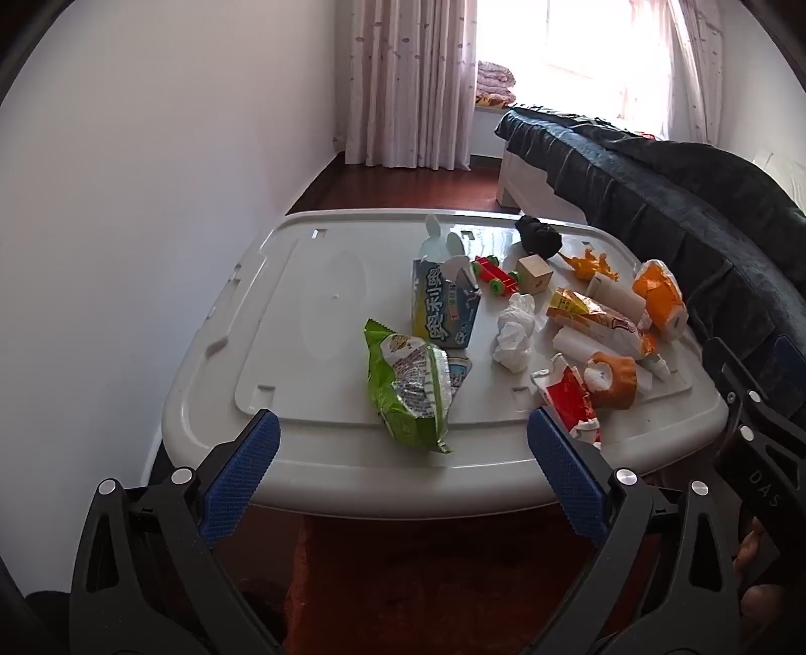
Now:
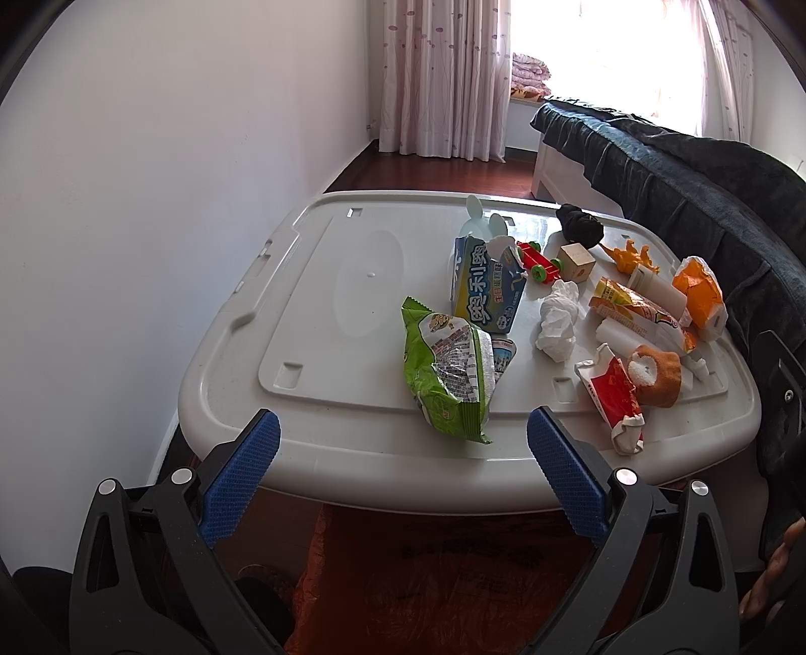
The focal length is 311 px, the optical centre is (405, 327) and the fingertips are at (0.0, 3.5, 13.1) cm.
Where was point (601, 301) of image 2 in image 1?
[558, 311]
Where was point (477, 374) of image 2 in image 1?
[434, 390]
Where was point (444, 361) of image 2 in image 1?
[403, 379]
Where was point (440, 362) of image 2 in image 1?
[400, 380]
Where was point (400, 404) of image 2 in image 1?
[367, 419]
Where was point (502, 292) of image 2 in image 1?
[458, 310]
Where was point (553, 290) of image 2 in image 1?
[510, 304]
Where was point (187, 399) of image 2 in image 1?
[170, 422]
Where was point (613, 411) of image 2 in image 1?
[569, 416]
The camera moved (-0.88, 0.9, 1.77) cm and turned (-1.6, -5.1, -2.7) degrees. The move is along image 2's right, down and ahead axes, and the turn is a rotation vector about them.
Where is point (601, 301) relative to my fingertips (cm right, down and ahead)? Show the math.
Match in image 1: (558, 311)
Lens distortion: too large to triangulate
Estimated depth ≈ 26.4 cm
Right of the camera ≈ 19.5 cm
Down from the camera ≈ -2.6 cm
From the fingertips = (right, down, depth) − fingertips = (19.5, -2.6, 26.4) − (0.0, 3.5, 13.1) = (19.5, -6.1, 13.3) cm
Is that point where the fingertips would close? no
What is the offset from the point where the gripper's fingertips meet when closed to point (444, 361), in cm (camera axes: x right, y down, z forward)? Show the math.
Match in image 1: (403, 379)
Lens distortion: small
Without the rotation = (403, 379) rotated by (1.6, 5.1, 2.7) degrees = (428, 371)
Parallax in x = 428 − 444 = -16 px
Pixels from centre = 428 − 405 = 23 px
Depth = (focal length × move right − pixels from centre × move ahead) / parallax = (311 × (-0.88) − 23 × 1.77) / (-16) = (-273.68 − 40.71) / (-16) = -314.39 / (-16) = 19.6 cm
Right of the camera = (x − centre x) × depth / focal length = (444 − 405) × 19.6 / 311 = 2.5 cm
Down from the camera = (y − centre y) × depth / focal length = (361 − 327) × 19.6 / 311 = 2.1 cm
From the fingertips = (right, down, depth) − fingertips = (2.5, 2.1, 19.6) − (0.0, 3.5, 13.1) = (2.5, -1.4, 6.5) cm
Is that point where the fingertips would close? no
